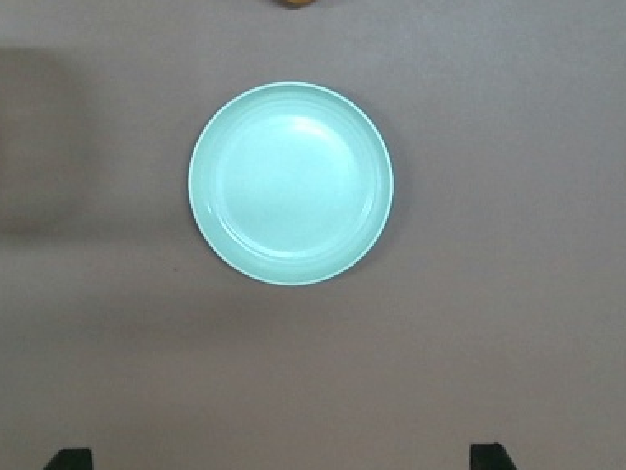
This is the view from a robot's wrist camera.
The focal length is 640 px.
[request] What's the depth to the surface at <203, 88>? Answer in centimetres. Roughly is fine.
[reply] 62 cm
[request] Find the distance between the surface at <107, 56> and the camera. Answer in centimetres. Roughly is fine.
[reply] 62 cm
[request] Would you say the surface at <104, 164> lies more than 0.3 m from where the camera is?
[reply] yes
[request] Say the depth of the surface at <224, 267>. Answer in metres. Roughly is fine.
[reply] 0.66 m
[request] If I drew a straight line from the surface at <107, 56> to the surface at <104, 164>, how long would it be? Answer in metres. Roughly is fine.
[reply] 0.11 m
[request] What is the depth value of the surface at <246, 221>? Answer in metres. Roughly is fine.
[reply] 0.64 m
